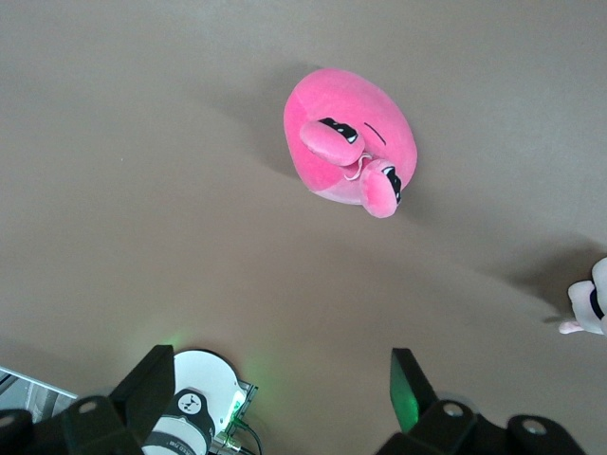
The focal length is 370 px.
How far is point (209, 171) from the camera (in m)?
0.557
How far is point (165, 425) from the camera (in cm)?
56.9
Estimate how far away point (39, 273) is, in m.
0.643
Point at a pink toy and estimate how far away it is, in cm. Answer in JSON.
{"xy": [353, 149], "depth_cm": 34.2}
